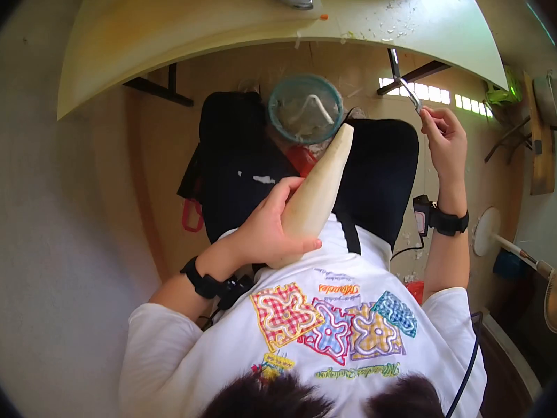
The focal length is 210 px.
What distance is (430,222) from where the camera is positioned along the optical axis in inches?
11.68

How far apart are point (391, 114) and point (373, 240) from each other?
0.837 m

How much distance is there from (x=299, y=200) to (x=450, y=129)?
26.5 centimetres

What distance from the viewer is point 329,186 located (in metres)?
0.252

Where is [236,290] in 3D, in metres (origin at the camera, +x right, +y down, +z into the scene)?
(-0.064, 0.125, 0.306)

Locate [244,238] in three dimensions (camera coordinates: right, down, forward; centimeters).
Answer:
(-4.2, 3.7, 26.5)

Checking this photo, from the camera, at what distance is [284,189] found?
277mm

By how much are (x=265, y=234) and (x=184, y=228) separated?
36.67 inches

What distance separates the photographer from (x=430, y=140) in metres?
0.245

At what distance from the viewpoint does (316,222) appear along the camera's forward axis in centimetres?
26.0

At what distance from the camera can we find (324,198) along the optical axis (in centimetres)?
25.3

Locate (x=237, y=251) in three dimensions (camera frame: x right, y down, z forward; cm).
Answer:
(-5.2, 5.4, 26.4)

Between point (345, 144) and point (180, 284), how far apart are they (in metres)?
0.296

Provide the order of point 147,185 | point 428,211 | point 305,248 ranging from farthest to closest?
point 147,185 > point 428,211 > point 305,248

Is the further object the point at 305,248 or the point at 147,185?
the point at 147,185

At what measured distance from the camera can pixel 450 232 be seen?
258 millimetres

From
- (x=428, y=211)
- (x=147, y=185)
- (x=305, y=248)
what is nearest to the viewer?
(x=305, y=248)

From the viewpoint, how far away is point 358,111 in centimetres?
88.2

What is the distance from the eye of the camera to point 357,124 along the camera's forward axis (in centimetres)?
53.9

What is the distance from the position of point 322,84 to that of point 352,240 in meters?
0.576

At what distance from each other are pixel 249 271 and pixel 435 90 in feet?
4.369
